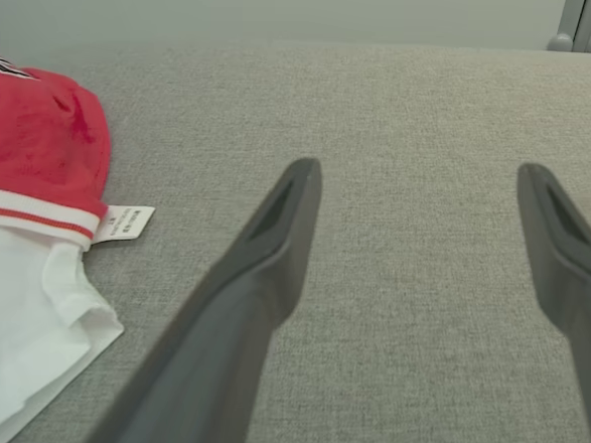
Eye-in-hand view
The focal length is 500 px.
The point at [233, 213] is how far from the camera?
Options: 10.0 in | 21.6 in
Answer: 10.0 in
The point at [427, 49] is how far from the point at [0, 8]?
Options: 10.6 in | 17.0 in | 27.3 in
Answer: 27.3 in
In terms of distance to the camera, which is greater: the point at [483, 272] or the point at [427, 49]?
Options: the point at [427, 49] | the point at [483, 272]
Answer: the point at [427, 49]
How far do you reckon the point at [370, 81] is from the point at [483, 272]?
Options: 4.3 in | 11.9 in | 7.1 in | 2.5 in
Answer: 7.1 in
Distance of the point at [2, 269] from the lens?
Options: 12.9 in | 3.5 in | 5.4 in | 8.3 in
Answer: 8.3 in
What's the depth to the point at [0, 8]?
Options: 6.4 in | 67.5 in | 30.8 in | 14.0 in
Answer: 30.8 in
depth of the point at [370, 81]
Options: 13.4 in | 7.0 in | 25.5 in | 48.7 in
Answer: 13.4 in
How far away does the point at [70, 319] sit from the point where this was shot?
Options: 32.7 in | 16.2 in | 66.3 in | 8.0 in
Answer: 8.0 in
